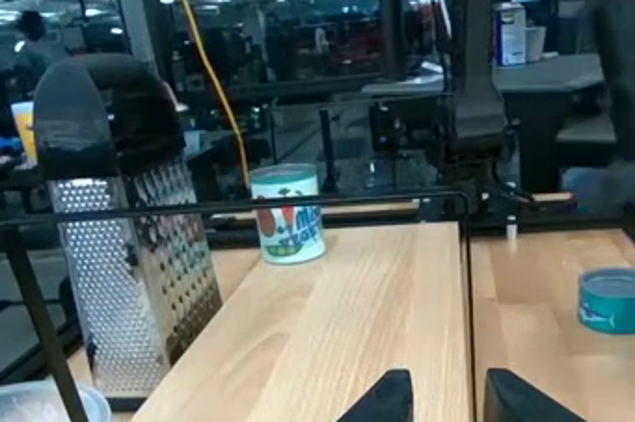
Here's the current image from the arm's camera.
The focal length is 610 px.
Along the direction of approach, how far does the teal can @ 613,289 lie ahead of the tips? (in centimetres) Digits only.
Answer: 37.1
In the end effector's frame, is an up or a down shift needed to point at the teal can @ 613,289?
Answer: down
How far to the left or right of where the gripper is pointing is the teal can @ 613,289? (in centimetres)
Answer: 17.4 right
